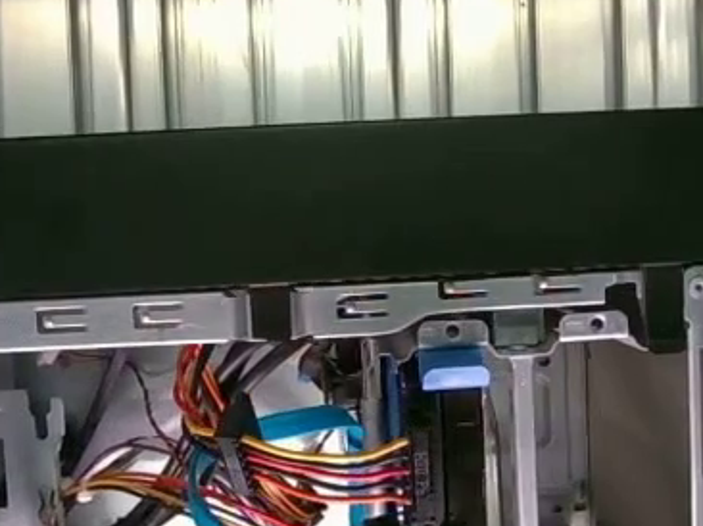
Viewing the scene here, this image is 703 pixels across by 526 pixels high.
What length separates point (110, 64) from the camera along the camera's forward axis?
1.114 feet

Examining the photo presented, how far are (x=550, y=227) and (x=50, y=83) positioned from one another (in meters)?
0.255

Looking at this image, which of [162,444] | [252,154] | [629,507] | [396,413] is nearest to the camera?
[252,154]

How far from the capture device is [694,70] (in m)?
0.343

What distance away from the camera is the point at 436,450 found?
0.635ft

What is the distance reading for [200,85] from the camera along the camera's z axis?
34.1 cm

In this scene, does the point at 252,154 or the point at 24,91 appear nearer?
the point at 252,154

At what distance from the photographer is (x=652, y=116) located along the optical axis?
0.170 meters

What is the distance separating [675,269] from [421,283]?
0.060m

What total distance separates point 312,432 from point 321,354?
0.083 metres

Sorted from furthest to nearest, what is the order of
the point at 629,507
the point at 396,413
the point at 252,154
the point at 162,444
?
the point at 162,444
the point at 629,507
the point at 396,413
the point at 252,154

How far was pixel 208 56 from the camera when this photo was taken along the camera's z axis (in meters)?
0.340

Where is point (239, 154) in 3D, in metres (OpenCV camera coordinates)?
(-0.025, -0.024, 0.169)

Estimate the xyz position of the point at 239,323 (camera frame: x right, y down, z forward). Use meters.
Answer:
(-0.026, 0.014, 0.177)

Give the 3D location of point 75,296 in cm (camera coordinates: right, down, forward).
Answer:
(-6.2, 0.8, 17.2)

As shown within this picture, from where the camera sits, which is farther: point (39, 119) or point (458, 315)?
point (39, 119)

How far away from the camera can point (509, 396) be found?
0.645ft

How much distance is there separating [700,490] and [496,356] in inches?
2.29

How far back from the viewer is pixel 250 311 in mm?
175

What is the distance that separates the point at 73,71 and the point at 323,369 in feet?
0.564

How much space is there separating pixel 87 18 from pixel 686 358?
285 millimetres

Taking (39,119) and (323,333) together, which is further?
(39,119)

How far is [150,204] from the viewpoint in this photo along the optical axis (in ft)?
0.556
